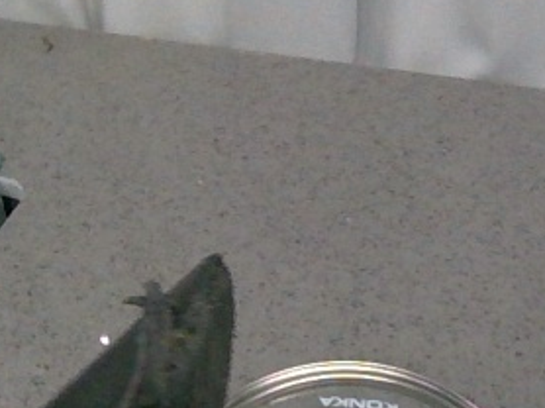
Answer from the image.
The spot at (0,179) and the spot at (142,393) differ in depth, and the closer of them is the spot at (142,393).
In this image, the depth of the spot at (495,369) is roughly 387 mm.
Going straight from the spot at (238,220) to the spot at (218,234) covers 15 mm.
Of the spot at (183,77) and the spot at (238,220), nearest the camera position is the spot at (238,220).
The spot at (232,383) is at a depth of 389 mm.
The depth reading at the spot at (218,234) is 465 mm.
